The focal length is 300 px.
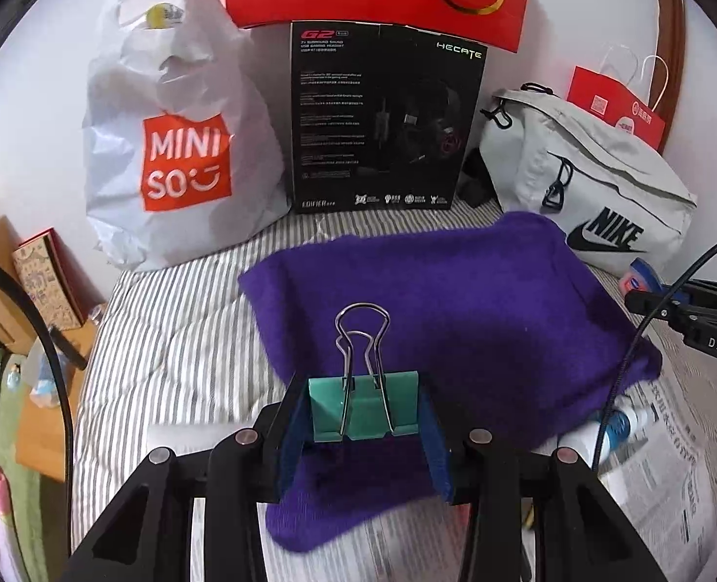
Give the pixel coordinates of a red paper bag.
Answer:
(616, 105)

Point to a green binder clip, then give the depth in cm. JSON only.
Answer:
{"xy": [364, 410], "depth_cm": 10.4}

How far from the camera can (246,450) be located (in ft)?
0.21

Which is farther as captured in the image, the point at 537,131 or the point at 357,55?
the point at 537,131

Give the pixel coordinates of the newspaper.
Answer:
(679, 457)

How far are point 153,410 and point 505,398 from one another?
0.900 ft

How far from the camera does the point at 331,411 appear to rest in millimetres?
104

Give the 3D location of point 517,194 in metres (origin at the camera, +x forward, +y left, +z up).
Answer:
(0.333, -0.204, 0.126)

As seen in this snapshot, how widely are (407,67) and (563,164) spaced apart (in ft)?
0.69

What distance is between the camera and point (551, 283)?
29.3cm

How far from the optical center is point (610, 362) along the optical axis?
0.716ft

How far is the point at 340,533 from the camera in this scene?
134 millimetres

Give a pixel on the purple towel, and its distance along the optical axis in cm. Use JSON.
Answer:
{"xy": [445, 315], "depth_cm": 25.4}

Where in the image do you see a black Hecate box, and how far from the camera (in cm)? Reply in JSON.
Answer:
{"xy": [381, 120], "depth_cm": 28.7}

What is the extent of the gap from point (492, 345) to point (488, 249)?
0.388 ft

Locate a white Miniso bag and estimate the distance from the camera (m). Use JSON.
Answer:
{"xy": [172, 160], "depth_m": 0.196}

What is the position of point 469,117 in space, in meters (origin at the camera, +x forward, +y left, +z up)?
(0.294, -0.130, 0.207)

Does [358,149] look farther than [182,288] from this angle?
Yes

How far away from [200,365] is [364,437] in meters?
0.17

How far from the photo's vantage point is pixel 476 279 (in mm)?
288

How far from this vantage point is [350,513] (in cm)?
13.0

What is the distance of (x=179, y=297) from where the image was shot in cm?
26.0

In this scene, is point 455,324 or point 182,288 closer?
point 455,324
